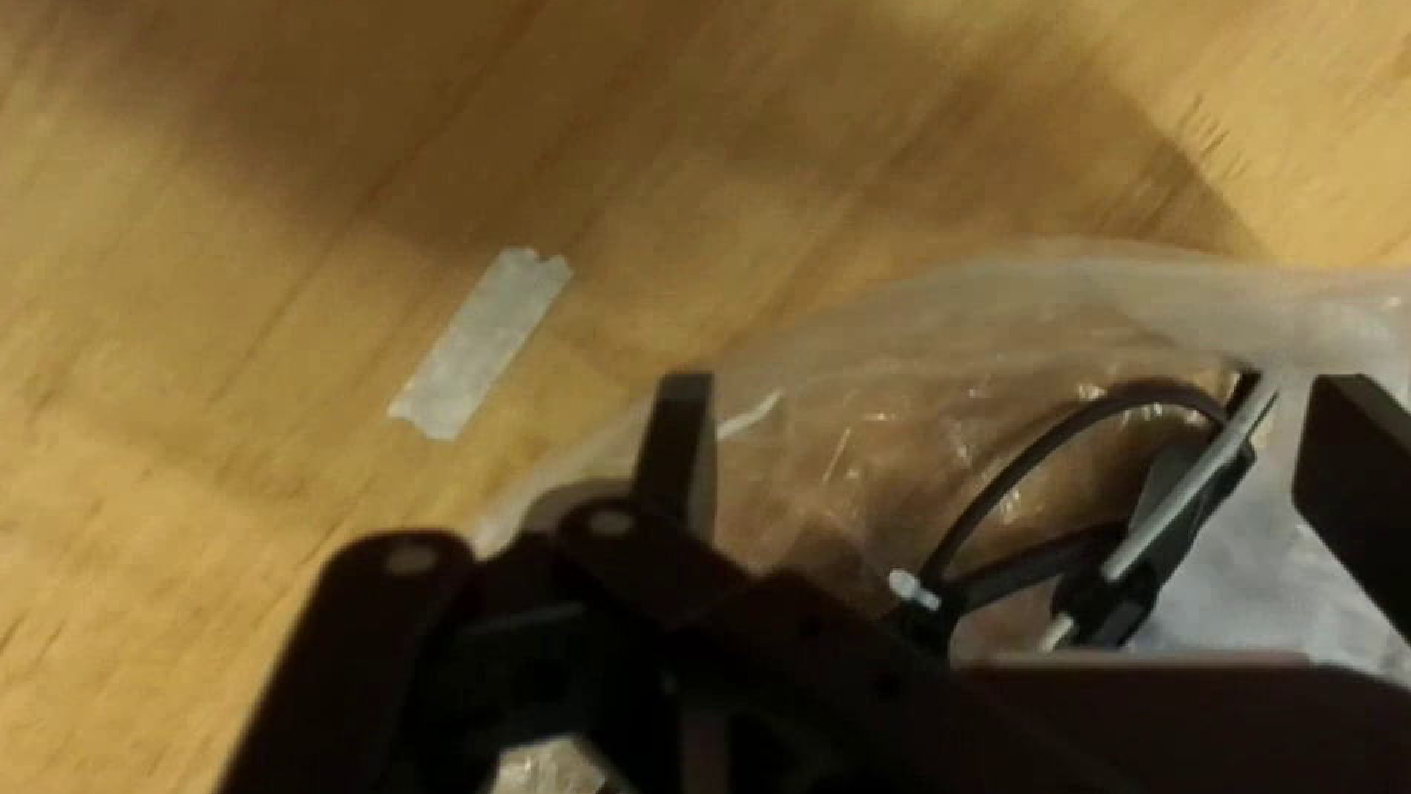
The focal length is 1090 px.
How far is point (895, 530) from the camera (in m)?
0.247
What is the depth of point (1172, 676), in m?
0.094
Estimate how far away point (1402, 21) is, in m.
0.230
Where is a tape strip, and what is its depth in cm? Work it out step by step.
Pixel: (481, 346)
Edges: (417, 429), (542, 256)
Apparent span = √((542 − 417)² + (429 − 256)²) = 213 px
Physical span ≈ 4.1 cm
Distance = focal length × physical span / apparent span = 1090 × 4.1 / 213 = 21.0 cm
